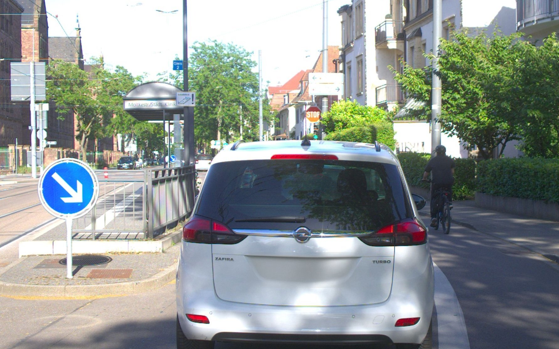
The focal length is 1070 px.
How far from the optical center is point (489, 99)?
3136 cm

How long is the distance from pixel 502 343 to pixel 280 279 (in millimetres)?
2894

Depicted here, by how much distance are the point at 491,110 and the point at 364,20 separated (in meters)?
37.6

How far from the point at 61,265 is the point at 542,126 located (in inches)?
601

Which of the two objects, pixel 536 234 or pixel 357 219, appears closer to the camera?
pixel 357 219

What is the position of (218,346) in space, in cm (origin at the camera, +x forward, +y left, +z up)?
(697, 40, -111)

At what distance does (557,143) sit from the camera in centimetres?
2630

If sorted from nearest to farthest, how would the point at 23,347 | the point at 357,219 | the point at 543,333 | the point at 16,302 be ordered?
1. the point at 357,219
2. the point at 23,347
3. the point at 543,333
4. the point at 16,302

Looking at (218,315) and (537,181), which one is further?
(537,181)

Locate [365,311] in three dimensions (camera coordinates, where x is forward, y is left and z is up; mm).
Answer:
(6924, -554, -877)

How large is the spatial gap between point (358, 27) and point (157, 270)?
5986 centimetres

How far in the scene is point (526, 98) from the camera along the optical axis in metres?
27.6

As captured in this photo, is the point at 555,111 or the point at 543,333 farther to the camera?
the point at 555,111

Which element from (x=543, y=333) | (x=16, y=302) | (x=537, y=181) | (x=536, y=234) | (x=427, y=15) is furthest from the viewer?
(x=427, y=15)

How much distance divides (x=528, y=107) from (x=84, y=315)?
17075mm

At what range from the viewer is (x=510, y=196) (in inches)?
1014

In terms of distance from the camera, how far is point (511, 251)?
56.1 ft

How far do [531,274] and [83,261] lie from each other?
578 centimetres

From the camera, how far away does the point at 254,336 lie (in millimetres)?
6843

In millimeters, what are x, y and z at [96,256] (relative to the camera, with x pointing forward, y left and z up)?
(14393, 2448, -1095)

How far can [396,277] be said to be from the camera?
22.8 ft

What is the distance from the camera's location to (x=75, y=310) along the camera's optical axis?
37.6 ft

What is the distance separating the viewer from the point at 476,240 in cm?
1926
